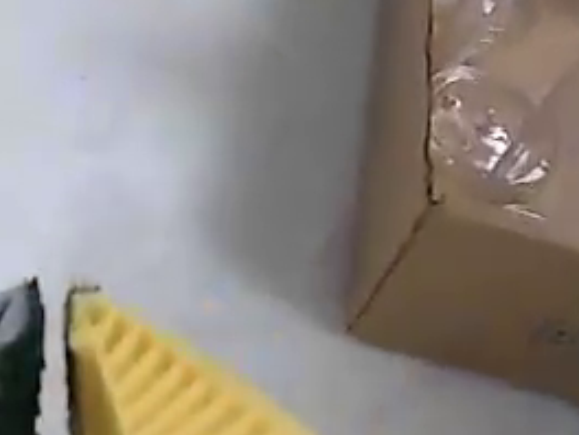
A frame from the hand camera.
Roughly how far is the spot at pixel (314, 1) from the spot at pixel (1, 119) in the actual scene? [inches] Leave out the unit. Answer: 4.7
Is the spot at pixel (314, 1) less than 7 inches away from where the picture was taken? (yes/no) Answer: No.
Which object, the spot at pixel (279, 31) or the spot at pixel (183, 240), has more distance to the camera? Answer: spot at pixel (279, 31)
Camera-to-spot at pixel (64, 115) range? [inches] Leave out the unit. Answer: 11.5
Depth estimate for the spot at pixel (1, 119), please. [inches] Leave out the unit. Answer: 11.2
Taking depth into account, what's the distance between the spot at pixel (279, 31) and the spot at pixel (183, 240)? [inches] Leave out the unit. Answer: 3.5
